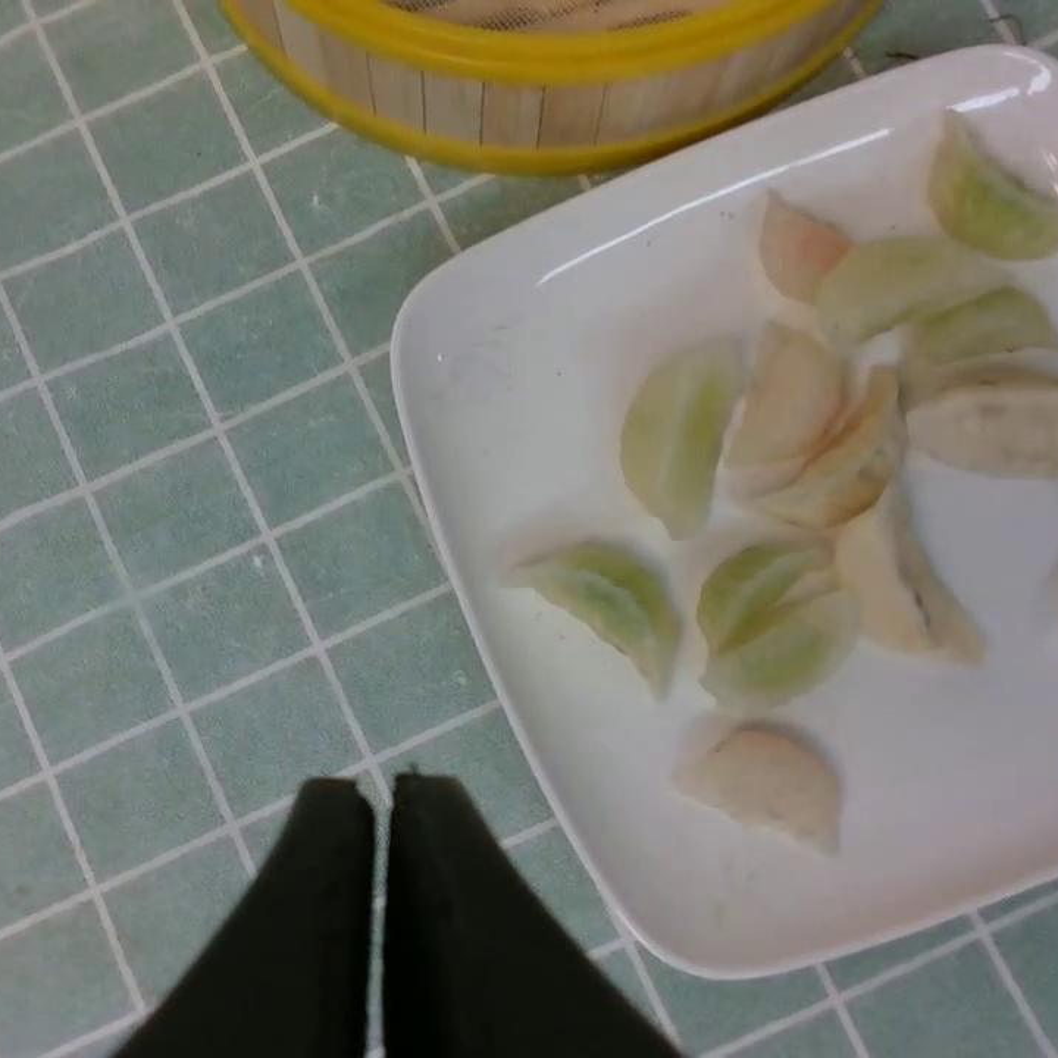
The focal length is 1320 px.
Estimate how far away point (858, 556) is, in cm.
37.6
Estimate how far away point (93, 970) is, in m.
0.401
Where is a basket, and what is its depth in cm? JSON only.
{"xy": [501, 100], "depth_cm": 38.7}
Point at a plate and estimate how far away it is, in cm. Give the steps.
Pixel: (1024, 761)
Endpoints: (717, 139), (1022, 887)
Apparent size = √((1022 - 717)² + (887 - 139)²) = 808 px
Physical size ≈ 23.4 cm
Distance from the camera = focal length × physical size / apparent size = 1320 × 23.4 / 808 = 38.2 cm
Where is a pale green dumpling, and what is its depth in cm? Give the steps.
Pixel: (594, 578)
Endpoints: (556, 551), (676, 650)
Apparent size = √((676 - 556)² + (650 - 551)²) = 156 px
Physical size ≈ 4.5 cm
Distance from the camera = focal length × physical size / apparent size = 1320 × 4.5 / 156 = 38.1 cm
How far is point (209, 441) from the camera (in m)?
0.426
